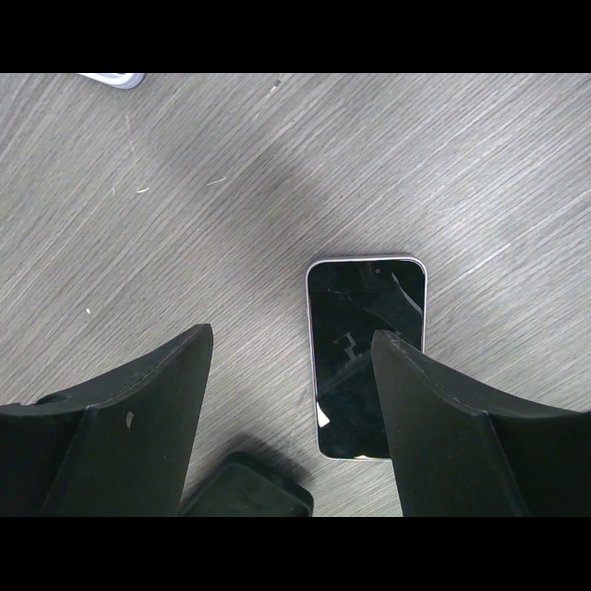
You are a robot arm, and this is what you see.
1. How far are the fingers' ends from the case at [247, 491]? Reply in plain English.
Approximately 18.8 cm.
